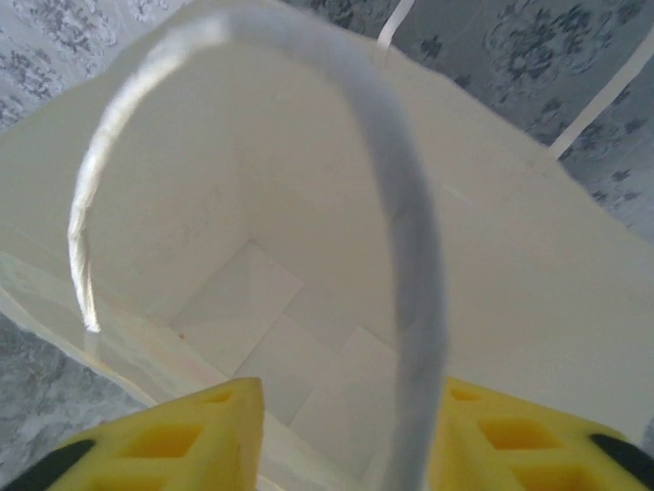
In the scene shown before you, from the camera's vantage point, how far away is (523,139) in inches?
10.95

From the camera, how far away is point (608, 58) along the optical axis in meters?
0.218

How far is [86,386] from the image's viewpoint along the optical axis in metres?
0.324

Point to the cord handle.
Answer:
[409, 256]

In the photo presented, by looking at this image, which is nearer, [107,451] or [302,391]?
[107,451]

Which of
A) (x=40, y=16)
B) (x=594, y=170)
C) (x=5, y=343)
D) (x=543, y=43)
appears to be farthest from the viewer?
(x=5, y=343)

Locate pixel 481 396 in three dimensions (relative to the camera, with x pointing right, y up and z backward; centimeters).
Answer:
(2.9, -2.9, -7.6)

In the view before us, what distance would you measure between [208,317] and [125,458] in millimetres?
309

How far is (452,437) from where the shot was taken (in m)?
0.067

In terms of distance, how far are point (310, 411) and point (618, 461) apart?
0.310m

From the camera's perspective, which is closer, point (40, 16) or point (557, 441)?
point (557, 441)

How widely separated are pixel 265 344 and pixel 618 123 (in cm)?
31.1

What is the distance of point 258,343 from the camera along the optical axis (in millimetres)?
354

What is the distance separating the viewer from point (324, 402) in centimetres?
34.3

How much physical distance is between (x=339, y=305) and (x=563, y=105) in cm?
23.6

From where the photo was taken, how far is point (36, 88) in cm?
32.7

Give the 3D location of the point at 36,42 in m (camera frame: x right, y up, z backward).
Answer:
(-0.209, 0.144, -0.281)

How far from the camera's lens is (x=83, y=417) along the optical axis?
0.315 metres
